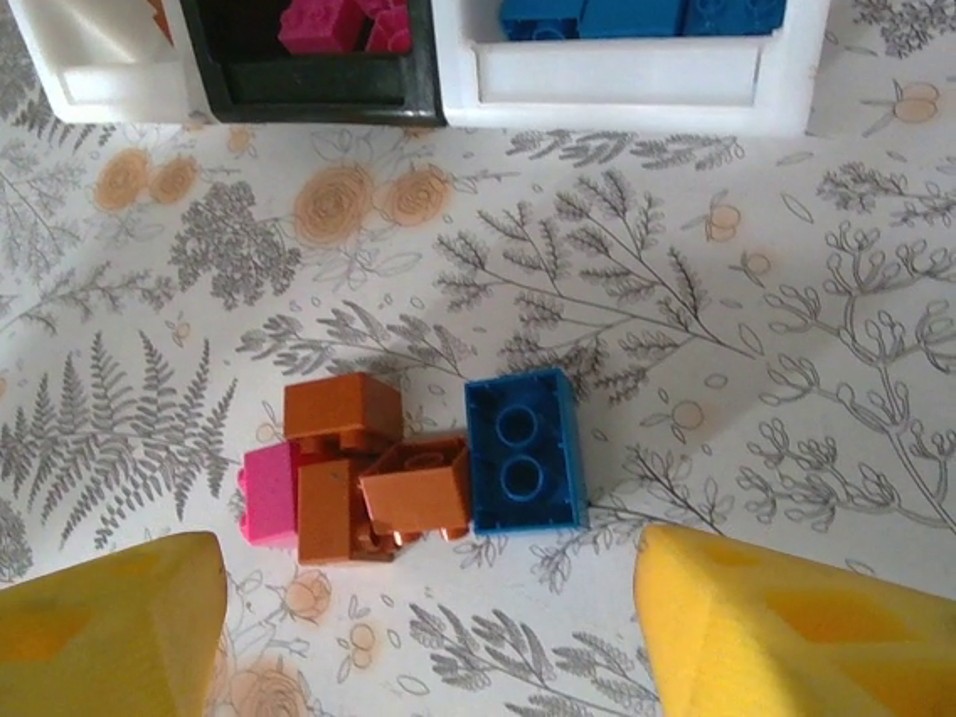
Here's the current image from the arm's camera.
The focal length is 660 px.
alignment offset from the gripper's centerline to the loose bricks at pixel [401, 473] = 7 millimeters left, 56 millimeters down
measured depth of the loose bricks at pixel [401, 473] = 198 millimeters
